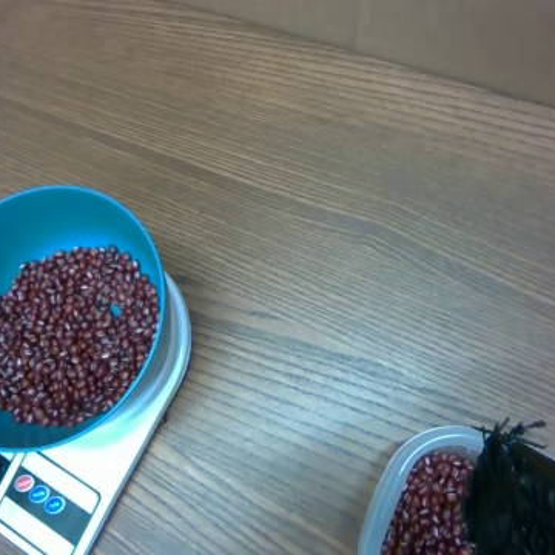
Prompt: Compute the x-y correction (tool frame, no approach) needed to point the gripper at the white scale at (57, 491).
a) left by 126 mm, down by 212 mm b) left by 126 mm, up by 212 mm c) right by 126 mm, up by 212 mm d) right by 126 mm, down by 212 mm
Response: a)

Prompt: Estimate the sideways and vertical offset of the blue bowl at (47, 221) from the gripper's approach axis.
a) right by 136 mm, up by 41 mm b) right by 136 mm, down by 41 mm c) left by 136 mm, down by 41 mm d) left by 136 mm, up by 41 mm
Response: c)

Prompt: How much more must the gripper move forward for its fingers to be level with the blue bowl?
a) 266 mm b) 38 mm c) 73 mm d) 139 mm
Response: a)

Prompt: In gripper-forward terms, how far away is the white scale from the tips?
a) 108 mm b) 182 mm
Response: b)

